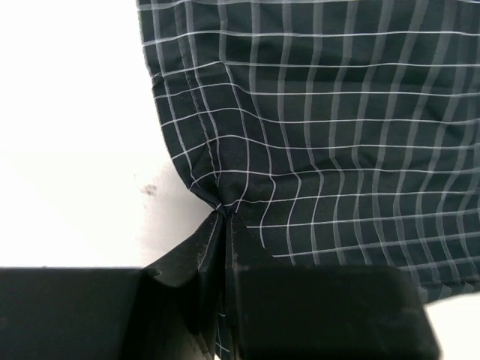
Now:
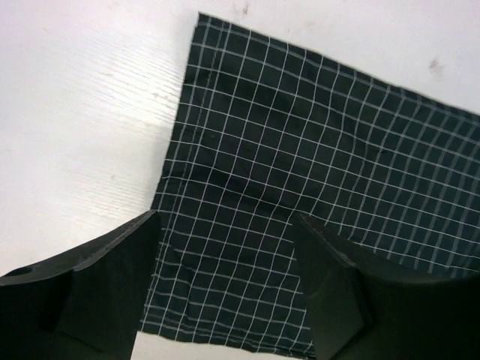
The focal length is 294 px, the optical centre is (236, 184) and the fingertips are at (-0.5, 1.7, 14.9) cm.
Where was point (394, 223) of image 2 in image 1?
out of view
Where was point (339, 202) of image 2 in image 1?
[449, 23]
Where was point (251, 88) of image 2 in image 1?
out of view
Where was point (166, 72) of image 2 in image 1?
out of view
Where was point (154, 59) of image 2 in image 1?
out of view
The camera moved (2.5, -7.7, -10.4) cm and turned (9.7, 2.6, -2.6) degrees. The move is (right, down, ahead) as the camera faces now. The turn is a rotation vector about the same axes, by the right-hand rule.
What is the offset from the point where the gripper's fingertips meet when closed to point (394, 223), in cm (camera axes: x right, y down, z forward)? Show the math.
Same point in image 1: out of view, so can't triangulate
Depth by eye ≈ 30.5 cm
Right of the camera ≈ 16.6 cm
Down from the camera ≈ 4.0 cm
Offset = (right, down, depth) − fingertips = (16.6, 4.0, 30.5) − (-0.5, 1.7, 14.9) = (17.1, 2.3, 15.6) cm
Between the fingers? no
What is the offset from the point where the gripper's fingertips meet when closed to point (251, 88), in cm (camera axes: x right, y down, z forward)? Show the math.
Same point in image 1: out of view, so can't triangulate
Depth by eye ≈ 25.3 cm
Right of the camera = (x − centre x) × depth / focal length = (251 − 236) × 25.3 / 294 = 1.3 cm
Down from the camera = (y − centre y) × depth / focal length = (88 − 184) × 25.3 / 294 = -8.3 cm
Offset = (right, down, depth) − fingertips = (1.3, -8.3, 25.3) − (-0.5, 1.7, 14.9) = (1.8, -10.0, 10.4) cm
Between the fingers? no
